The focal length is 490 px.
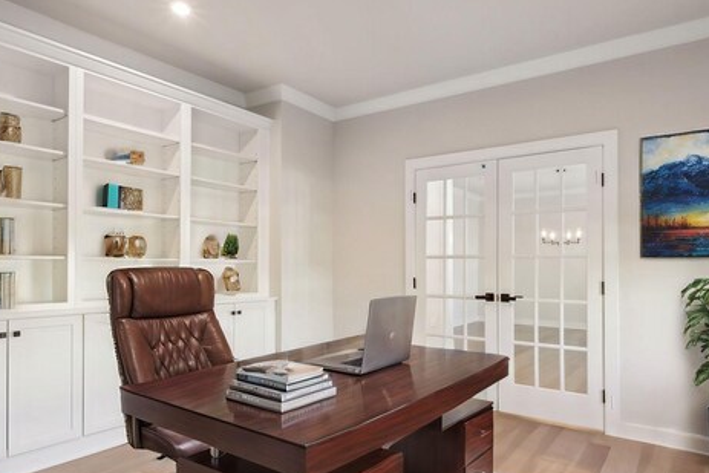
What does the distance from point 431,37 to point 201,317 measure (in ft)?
7.64

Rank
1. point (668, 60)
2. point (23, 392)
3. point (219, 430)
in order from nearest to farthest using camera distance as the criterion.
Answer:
point (219, 430) → point (23, 392) → point (668, 60)

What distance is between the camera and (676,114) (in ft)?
10.1

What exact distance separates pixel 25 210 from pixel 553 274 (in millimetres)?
3510

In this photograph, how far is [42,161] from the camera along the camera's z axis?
3157 mm

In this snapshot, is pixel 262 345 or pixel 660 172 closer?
pixel 660 172

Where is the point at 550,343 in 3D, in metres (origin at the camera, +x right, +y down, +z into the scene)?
(1.43, 0.79, 3.46)

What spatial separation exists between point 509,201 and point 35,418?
133 inches

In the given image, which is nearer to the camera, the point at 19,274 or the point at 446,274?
the point at 19,274

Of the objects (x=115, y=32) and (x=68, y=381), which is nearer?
(x=68, y=381)

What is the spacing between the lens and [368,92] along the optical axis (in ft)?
14.3

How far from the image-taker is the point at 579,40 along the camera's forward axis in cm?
334

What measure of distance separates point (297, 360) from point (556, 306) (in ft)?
7.26

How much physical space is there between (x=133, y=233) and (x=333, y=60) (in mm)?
1938

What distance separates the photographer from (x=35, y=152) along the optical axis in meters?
2.98

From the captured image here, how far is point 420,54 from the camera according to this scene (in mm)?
3586

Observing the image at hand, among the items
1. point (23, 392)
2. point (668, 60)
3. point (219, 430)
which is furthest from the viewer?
point (668, 60)

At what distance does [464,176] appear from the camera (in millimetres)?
3966

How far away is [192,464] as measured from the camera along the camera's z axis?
146 centimetres

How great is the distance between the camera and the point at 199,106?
3.78m

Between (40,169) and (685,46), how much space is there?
410 cm

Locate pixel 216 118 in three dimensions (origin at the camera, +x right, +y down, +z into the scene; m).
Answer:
(-1.11, -0.94, 4.06)

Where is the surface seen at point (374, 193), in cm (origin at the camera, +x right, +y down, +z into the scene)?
(19, -38, 449)
